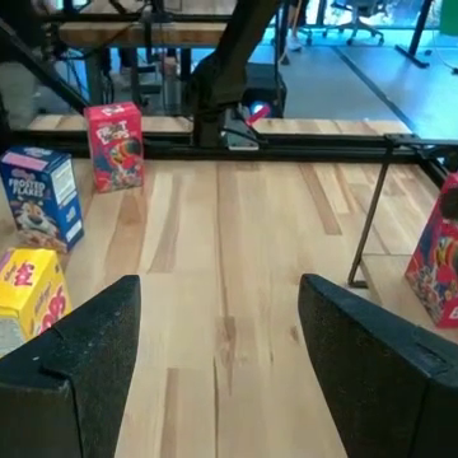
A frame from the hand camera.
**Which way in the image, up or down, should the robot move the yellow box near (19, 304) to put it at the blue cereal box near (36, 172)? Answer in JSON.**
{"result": "up"}

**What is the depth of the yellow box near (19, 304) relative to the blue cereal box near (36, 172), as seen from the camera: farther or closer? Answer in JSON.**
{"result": "closer"}

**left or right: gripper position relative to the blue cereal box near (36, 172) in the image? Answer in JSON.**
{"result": "right"}

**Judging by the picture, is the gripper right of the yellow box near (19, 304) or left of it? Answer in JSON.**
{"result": "right"}

